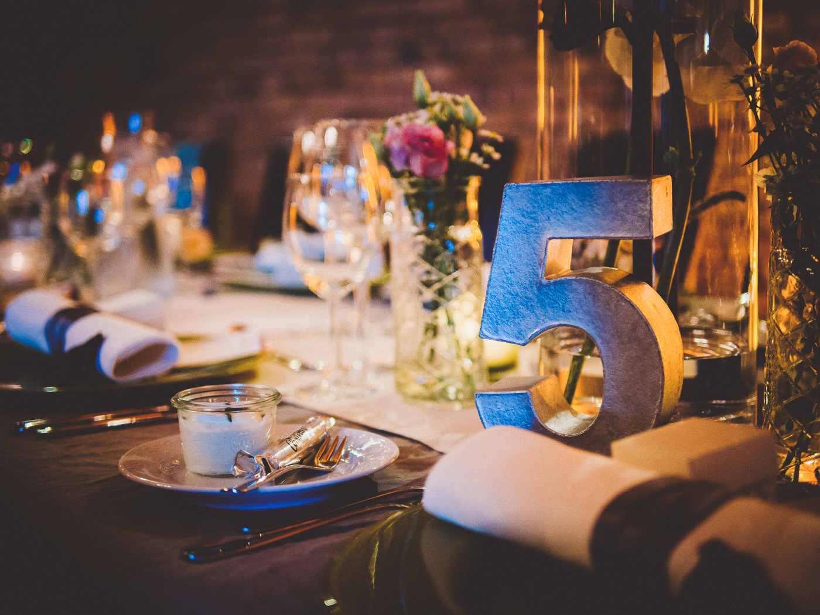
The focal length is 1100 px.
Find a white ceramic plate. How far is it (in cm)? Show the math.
Position in the image: (267, 496)
Edges: (127, 477), (397, 454)
Apparent size = sqrt((397 - 127)**2 + (477 - 454)**2) = 271 px
Real size ~ 14.8 cm
Distance = focal length * real size / apparent size = 1100 * 14.8 / 271 = 60.1 cm
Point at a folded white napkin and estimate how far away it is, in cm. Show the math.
Position in the image: (84, 325)
Edges: (6, 308), (176, 361)
Apparent size = sqrt((176 - 6)**2 + (361 - 308)**2) = 178 px
Real size ~ 13.3 cm
Distance = focal length * real size / apparent size = 1100 * 13.3 / 178 = 82.2 cm
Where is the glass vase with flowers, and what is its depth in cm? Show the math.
Position in the image: (436, 245)
Edges: (419, 71), (438, 405)
Apparent size = sqrt((438 - 419)**2 + (405 - 71)**2) = 335 px
Real size ~ 24.3 cm
Distance = focal length * real size / apparent size = 1100 * 24.3 / 335 = 79.8 cm
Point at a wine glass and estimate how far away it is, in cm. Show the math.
Position in the image: (331, 231)
Edges: (329, 120), (336, 397)
Apparent size = sqrt((336 - 329)**2 + (397 - 120)**2) = 277 px
Real size ~ 21.6 cm
Distance = focal length * real size / apparent size = 1100 * 21.6 / 277 = 85.8 cm
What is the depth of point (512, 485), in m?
0.51
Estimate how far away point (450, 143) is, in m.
0.75
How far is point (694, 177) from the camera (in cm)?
64.2
